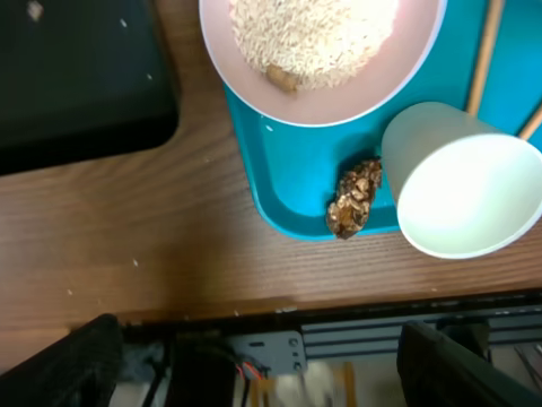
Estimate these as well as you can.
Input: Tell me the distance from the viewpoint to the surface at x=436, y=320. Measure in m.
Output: 0.351 metres
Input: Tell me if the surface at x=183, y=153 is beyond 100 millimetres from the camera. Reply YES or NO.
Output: YES
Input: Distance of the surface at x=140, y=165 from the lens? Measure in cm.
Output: 28.4 centimetres
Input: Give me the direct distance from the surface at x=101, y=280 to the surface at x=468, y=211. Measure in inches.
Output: 12.5 inches
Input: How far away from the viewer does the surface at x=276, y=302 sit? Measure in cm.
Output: 36.2 centimetres
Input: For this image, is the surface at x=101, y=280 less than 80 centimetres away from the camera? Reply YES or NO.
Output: YES
